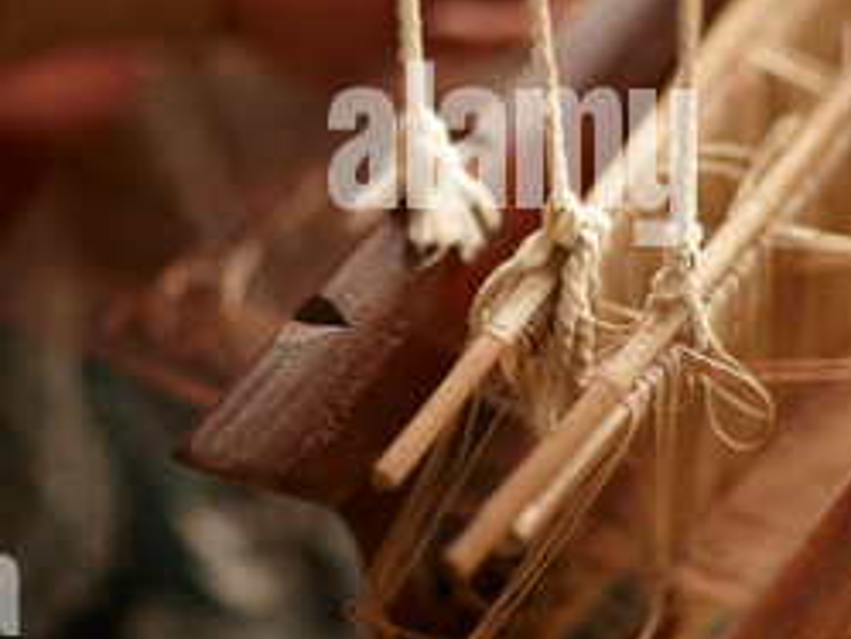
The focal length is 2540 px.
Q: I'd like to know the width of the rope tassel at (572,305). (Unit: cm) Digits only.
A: 3.8
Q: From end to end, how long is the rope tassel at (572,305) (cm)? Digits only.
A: 7.8
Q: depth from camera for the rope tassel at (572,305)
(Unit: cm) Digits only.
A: 83.2
